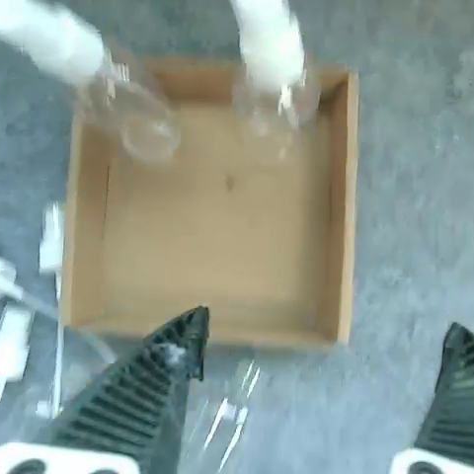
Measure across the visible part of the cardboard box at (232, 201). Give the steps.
Actual size ≈ 15.2 cm
Edge pixels: (68, 191), (355, 210)
Apparent size = sqrt((355 - 68)^2 + (210 - 191)^2) = 288 px
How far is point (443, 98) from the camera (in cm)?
27.5
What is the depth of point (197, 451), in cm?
27.1
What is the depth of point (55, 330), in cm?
27.8
